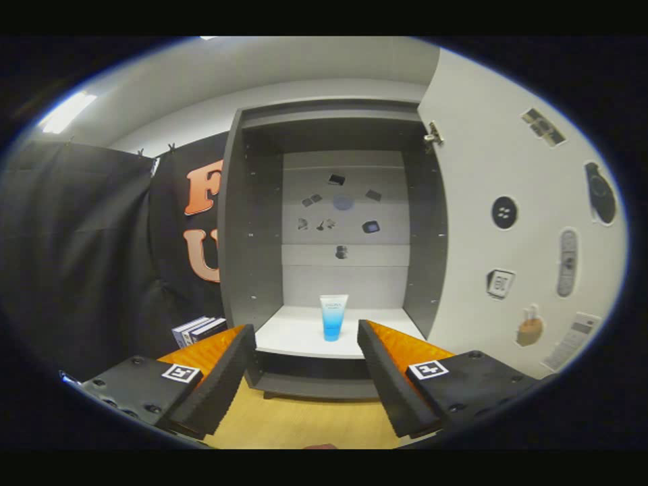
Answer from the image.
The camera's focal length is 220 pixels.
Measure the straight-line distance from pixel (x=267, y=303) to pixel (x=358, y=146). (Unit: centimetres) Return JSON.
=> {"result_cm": 56.4}
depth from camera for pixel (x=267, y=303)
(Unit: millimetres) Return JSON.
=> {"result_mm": 550}
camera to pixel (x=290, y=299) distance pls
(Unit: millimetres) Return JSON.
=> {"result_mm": 669}
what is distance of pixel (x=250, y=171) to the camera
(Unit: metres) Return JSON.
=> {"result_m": 0.490}
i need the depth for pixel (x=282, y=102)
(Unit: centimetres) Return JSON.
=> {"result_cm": 42.1}
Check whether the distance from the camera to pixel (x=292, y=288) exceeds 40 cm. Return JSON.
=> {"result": true}
